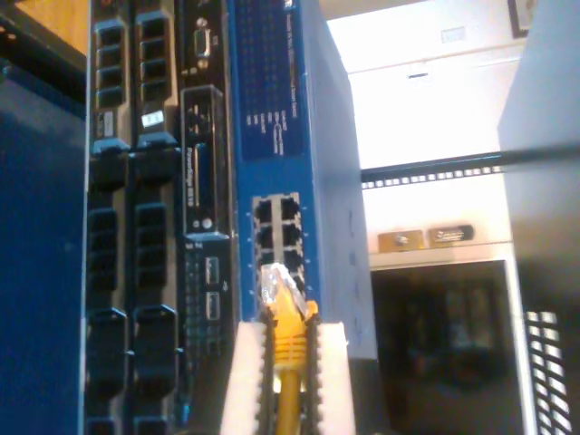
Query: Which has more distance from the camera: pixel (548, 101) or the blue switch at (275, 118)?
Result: pixel (548, 101)
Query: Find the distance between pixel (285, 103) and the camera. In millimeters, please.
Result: 300 mm
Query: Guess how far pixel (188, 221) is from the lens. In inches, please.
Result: 11.1 in
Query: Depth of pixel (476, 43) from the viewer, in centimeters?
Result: 257.5 cm
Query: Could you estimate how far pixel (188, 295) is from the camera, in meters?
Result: 0.283 m
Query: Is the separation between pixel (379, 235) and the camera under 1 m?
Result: no
